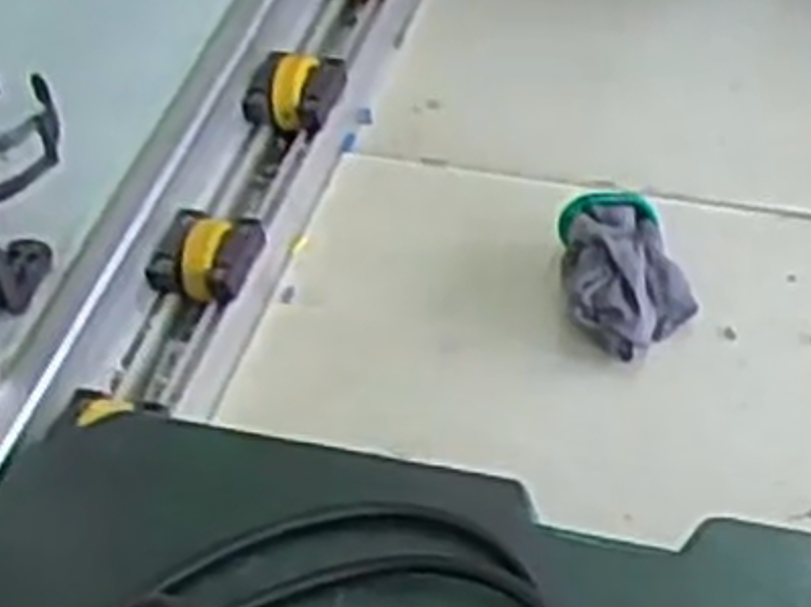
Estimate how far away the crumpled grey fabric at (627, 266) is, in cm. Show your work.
Opposite edges: (627, 191), (627, 362)
Physical size ≈ 10.1 cm
Size in the image = 362 - 191 = 171 px
Focal length ≈ 1540 px
Depth = focal length × physical size / size in the image = 1540 × 10.1 / 171 = 91.0 cm
